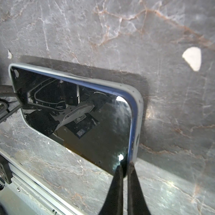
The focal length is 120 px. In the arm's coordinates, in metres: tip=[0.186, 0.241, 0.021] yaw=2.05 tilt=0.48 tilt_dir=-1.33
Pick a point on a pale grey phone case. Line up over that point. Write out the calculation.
Pale grey phone case: at (139, 111)
Spot straight below the gripper: (131, 157)
Error right in the picture ≈ 0.008 m
Error up in the picture ≈ 0.045 m
Picture right, in the arm's axes = (cos(yaw), sin(yaw)) = (cos(2.05), sin(2.05)) = (-0.461, 0.887)
Picture up, in the arm's axes = (-sin(yaw), cos(yaw)) = (-0.887, -0.461)
Move = error right × picture right + error up × picture up = 0.008 × (-0.461, 0.887) + 0.045 × (-0.887, -0.461) = (-0.044, -0.014) m
New position = tip + move = (0.186, 0.241) + (-0.044, -0.014) = (0.142, 0.227) m
Distance to move = √((-0.044)² + (-0.014)²) = 0.046 m
Already lined up (within 0.02 m)? 0.046 ≥ 0.02, so no
